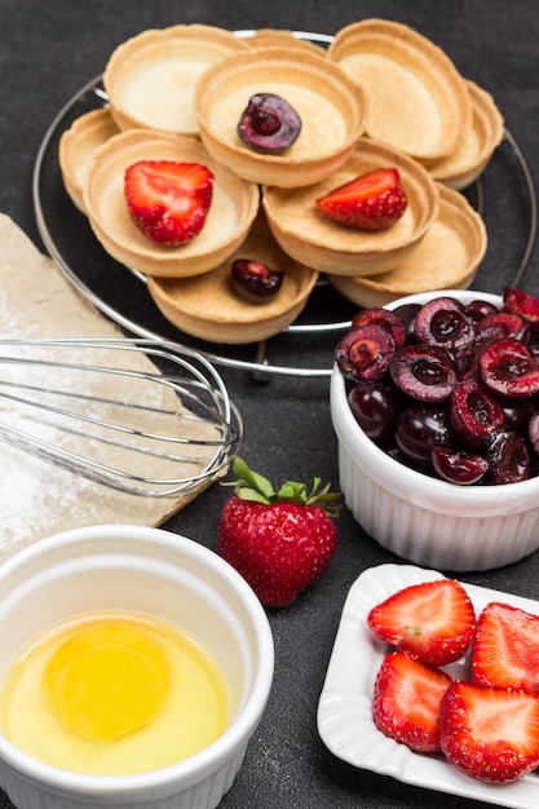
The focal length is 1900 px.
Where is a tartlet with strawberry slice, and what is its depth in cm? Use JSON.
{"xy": [356, 208], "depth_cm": 71.9}
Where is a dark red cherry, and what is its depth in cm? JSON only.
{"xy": [475, 412], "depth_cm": 61.3}
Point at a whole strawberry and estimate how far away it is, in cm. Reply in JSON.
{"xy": [277, 534], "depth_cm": 62.3}
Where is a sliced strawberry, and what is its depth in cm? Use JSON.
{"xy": [427, 620], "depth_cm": 60.5}
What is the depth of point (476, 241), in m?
0.738
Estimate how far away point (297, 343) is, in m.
0.738
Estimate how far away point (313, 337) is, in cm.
74.0
